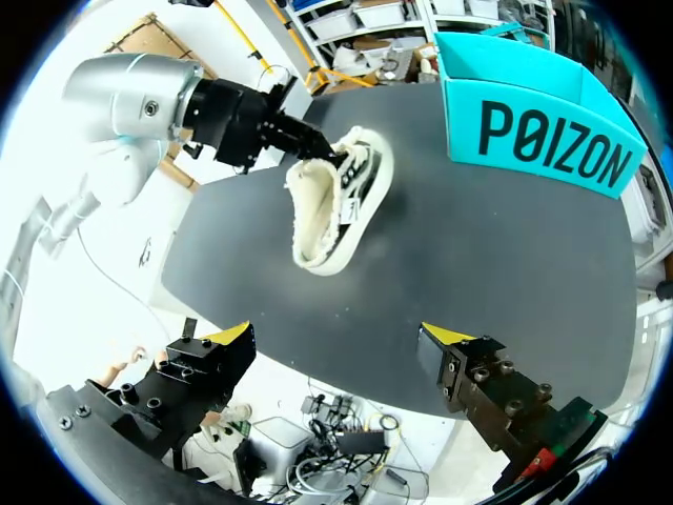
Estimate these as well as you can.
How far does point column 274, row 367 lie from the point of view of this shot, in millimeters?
1054 millimeters
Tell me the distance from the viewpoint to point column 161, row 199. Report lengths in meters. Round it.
1.08 meters
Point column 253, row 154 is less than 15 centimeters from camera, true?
no
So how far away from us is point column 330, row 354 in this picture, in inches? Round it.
11 inches
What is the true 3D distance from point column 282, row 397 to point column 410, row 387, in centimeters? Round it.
104 centimeters
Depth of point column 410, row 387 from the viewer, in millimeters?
224 millimeters
